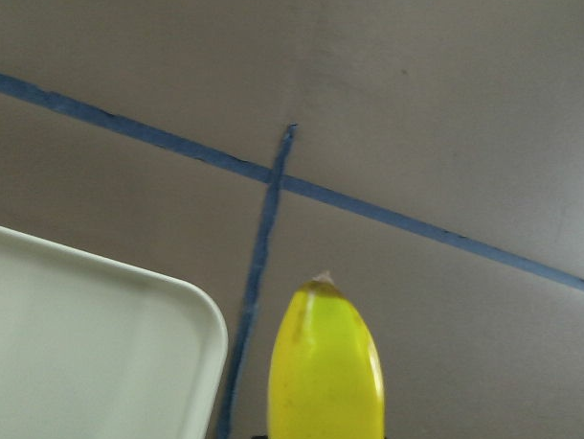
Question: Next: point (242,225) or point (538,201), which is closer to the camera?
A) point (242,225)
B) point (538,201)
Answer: A

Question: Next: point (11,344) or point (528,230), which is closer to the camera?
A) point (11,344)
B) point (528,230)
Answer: A

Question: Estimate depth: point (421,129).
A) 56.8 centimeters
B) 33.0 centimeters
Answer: B

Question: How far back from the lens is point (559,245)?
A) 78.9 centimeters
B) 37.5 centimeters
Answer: B

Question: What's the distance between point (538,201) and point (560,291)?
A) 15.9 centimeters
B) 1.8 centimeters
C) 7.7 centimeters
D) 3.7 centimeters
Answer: C

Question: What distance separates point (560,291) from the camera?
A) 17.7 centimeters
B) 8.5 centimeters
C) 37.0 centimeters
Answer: C

